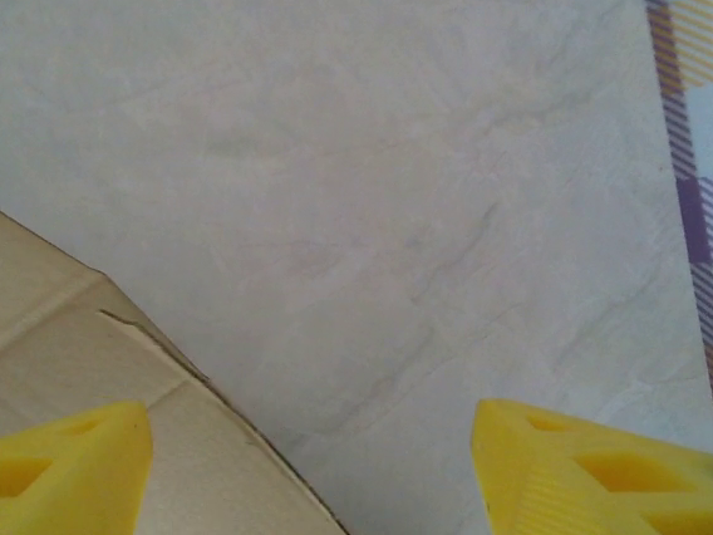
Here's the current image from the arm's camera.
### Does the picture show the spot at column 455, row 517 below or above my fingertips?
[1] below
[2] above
[1]

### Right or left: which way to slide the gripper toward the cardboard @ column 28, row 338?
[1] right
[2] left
[2]

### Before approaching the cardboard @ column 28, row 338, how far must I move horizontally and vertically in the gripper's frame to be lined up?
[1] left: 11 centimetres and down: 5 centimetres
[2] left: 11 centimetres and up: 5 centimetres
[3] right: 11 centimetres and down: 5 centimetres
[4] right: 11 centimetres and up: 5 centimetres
[1]

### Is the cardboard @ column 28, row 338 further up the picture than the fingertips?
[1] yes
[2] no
[1]

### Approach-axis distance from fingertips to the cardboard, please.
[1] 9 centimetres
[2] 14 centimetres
[1]

